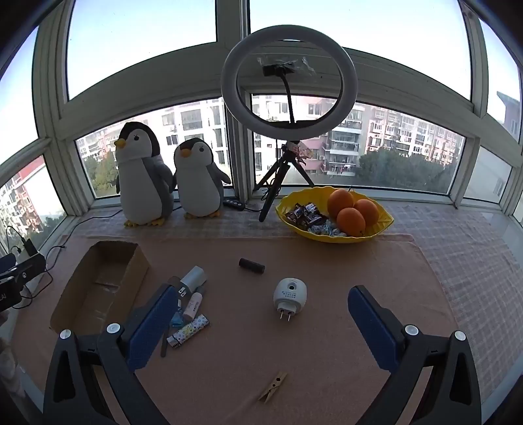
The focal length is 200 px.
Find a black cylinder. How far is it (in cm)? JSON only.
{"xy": [251, 265], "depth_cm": 39.5}
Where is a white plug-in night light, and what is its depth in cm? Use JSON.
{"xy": [289, 296], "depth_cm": 29.4}
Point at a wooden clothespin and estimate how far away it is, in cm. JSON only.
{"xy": [273, 387], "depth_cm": 21.5}
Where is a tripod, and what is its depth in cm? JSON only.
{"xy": [288, 82], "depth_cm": 36.7}
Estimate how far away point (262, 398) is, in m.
0.21
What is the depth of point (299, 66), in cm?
32.8
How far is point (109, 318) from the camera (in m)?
0.24
